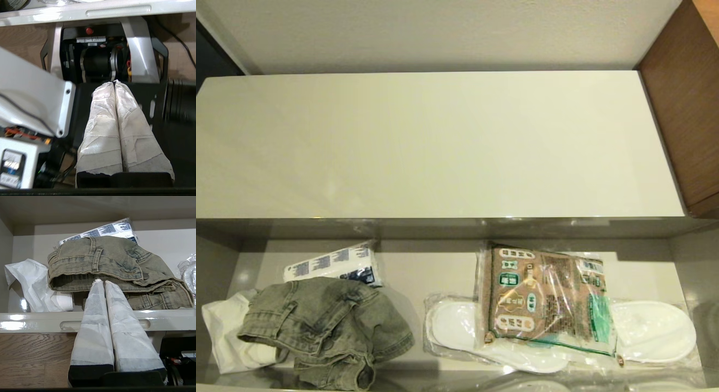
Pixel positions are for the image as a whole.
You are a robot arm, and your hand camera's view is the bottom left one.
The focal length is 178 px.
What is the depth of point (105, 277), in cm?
31.5
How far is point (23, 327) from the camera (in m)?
0.265
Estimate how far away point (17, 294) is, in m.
0.482
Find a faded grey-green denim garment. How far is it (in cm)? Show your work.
Location: (109, 261)
Edge pixels: (49, 254), (189, 288)
Span in pixels = √((189 − 49)² + (288 − 254)²) = 144 px
Actual span ≈ 28.0 cm
Depth = focal length × actual span ÷ span in pixels = 178 × 28.0 ÷ 144 = 34.6 cm
